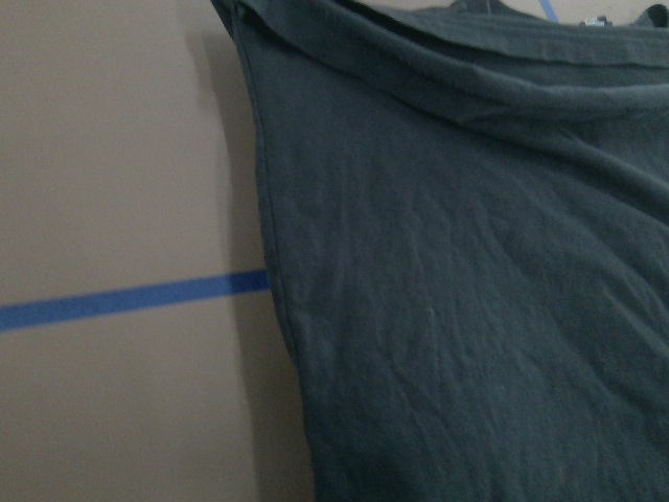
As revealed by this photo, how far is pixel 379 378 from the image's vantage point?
0.679 feet

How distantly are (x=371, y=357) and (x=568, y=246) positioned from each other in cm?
13.8

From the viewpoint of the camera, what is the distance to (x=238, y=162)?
23.0cm

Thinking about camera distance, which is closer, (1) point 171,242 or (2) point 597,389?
(1) point 171,242

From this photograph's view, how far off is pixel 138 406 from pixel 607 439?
0.22 m

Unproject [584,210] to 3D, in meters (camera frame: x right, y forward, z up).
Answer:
(0.147, 0.286, 0.025)

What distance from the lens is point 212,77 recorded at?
237mm

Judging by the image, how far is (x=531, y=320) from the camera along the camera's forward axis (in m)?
0.25

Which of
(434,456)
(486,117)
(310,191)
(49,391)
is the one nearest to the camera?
(49,391)

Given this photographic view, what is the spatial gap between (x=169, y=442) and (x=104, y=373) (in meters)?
0.04

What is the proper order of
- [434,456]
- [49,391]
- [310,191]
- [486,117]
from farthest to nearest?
[486,117], [310,191], [434,456], [49,391]

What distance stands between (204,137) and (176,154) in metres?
0.02

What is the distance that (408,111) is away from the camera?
266 mm

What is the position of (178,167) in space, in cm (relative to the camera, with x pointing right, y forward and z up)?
(-7.2, 22.3, 3.9)

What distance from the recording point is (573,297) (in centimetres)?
26.2

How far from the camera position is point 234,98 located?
23.7 cm

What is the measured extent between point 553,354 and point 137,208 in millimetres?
213

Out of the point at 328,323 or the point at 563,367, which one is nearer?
the point at 328,323

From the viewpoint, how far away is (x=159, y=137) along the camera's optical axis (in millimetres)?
225

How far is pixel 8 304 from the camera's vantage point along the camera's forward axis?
0.18m

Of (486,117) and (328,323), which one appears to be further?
(486,117)

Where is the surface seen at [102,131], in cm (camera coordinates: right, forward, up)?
(-10.4, 21.8, 5.5)

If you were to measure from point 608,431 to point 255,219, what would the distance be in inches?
8.02
